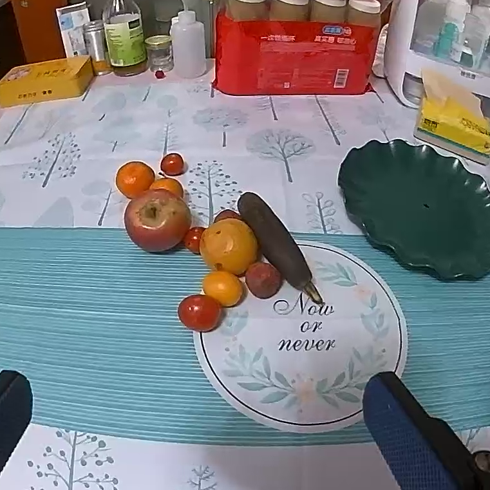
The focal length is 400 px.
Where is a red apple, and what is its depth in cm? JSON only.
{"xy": [157, 219], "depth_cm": 38.6}
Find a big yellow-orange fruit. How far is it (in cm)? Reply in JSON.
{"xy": [228, 246], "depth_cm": 36.6}
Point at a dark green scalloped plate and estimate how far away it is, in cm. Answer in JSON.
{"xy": [414, 199], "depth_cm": 44.8}
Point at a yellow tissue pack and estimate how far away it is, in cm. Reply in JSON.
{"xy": [451, 121], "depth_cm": 49.9}
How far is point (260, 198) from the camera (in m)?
0.423
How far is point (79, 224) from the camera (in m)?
0.457
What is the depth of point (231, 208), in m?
0.460
